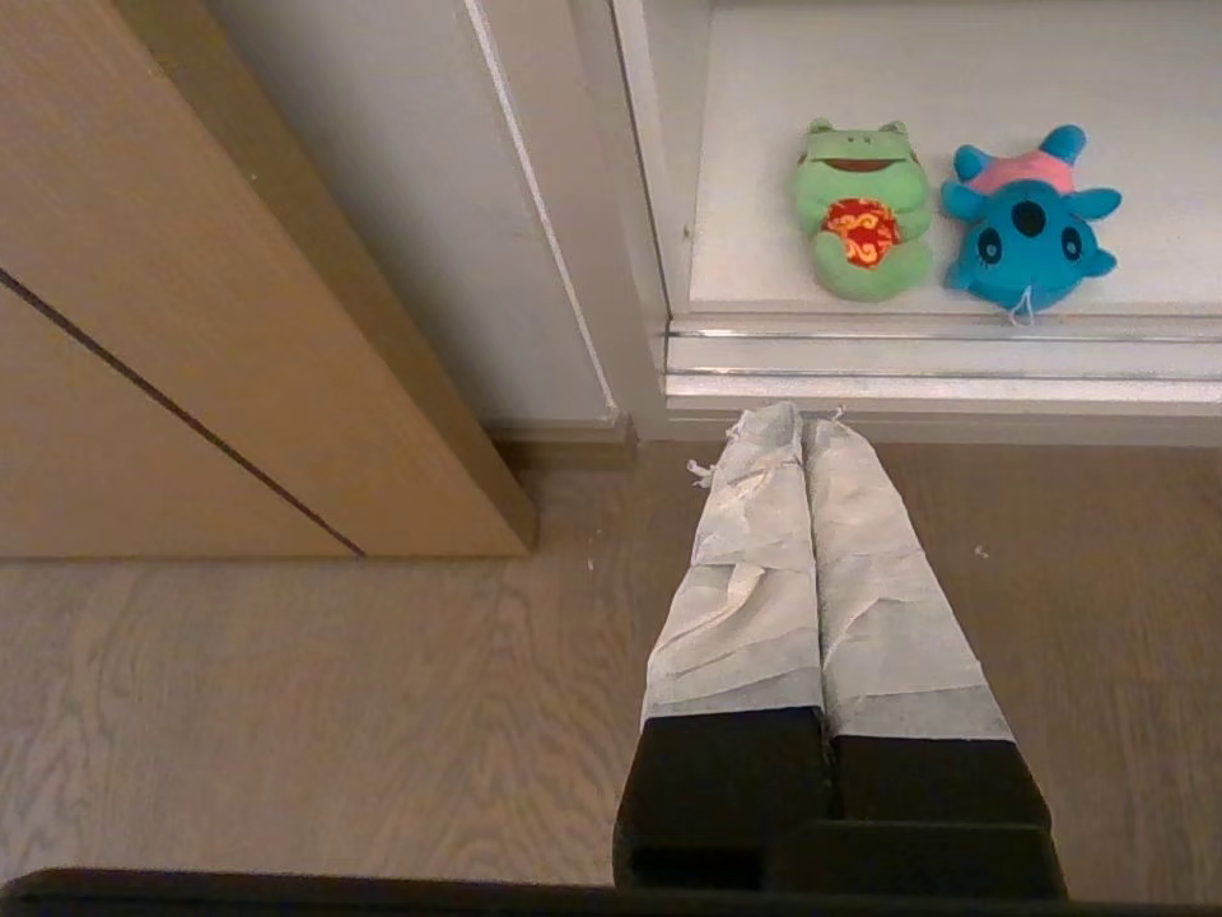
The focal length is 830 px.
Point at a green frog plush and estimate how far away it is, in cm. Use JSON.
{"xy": [859, 176], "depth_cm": 75.1}
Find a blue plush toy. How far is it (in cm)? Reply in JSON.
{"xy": [1029, 252], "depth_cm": 70.5}
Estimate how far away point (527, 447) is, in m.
0.79
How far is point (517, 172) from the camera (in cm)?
49.0
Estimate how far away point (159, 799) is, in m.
0.71
